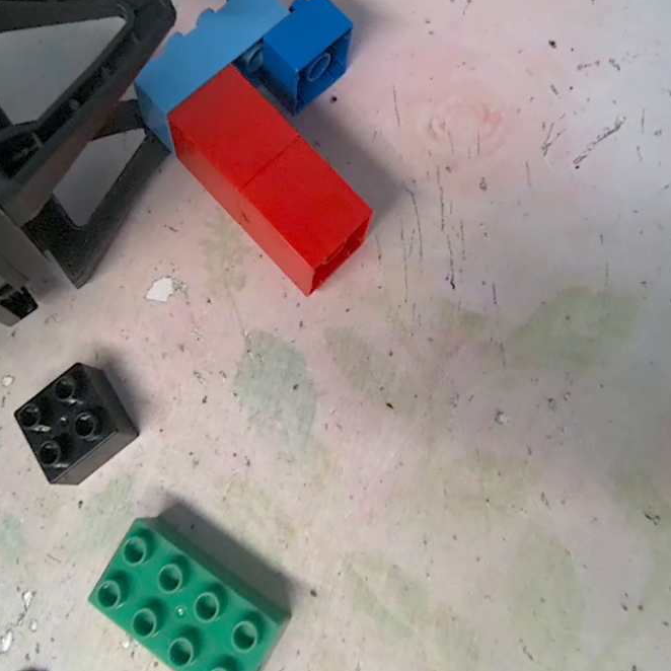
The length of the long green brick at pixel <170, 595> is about 6.4 centimetres.
